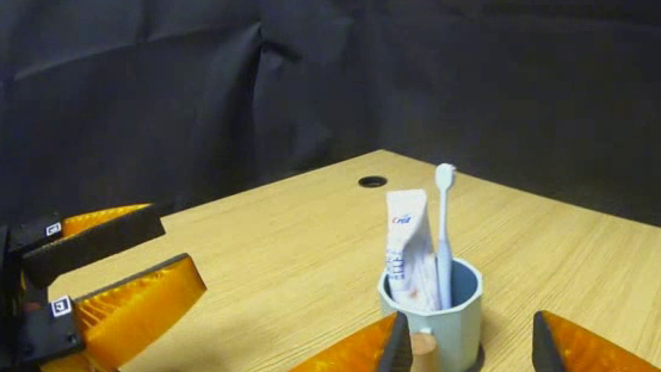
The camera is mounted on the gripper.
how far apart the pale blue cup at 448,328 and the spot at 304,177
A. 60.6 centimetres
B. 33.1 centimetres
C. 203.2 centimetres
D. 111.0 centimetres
A
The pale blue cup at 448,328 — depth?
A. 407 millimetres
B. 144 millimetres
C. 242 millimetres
C
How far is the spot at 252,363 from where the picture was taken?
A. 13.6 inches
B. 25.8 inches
A
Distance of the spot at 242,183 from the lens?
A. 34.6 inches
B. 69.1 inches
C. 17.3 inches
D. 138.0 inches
A
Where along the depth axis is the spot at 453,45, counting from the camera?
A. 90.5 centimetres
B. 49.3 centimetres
B
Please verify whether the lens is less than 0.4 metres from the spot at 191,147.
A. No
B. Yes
A
